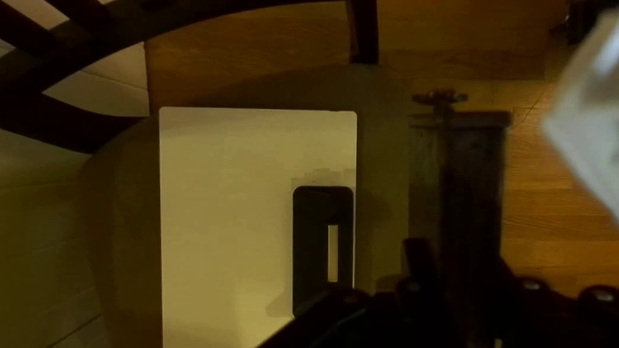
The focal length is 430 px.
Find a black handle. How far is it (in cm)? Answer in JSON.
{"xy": [310, 246], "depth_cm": 42.9}
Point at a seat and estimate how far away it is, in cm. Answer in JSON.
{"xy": [382, 152], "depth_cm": 44.2}
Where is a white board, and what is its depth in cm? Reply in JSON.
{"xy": [227, 234], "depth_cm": 44.0}
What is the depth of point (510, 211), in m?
0.935
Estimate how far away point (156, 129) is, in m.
0.439
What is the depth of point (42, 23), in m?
0.342
